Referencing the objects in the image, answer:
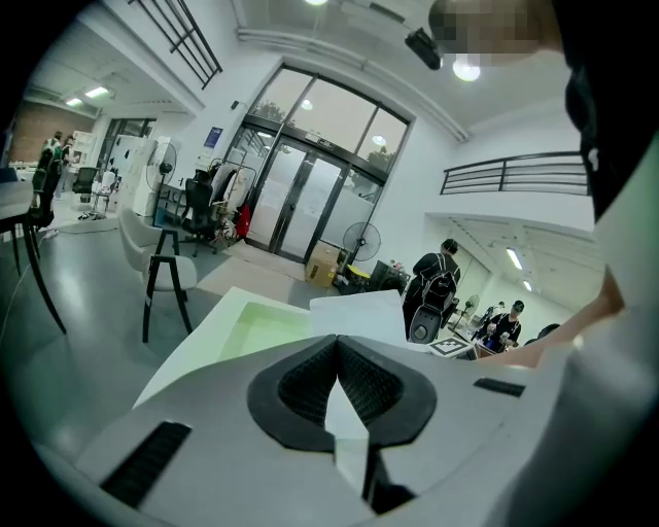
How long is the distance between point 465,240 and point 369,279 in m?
3.536

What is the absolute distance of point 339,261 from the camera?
3480 millimetres

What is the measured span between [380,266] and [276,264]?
204.1cm

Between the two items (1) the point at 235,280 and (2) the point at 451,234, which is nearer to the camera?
(1) the point at 235,280

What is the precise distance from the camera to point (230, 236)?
2547mm

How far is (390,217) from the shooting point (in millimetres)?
3262

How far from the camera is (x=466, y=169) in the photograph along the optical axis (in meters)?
2.573

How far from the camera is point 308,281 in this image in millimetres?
2721

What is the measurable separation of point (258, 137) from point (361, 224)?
2.952m

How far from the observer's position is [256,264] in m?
2.448

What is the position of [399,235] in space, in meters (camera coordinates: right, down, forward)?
(1.493, -0.605, 3.396)

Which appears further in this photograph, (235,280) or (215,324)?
(235,280)

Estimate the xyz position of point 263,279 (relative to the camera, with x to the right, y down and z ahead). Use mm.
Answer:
(-1012, 258, 2103)

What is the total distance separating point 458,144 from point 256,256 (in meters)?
5.767

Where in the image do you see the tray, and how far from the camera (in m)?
(257,329), 0.340 m

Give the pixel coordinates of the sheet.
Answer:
(354, 314)

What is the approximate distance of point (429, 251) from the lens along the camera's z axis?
363.9cm

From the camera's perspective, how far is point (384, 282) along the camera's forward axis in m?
2.863

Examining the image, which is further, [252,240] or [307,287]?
[252,240]
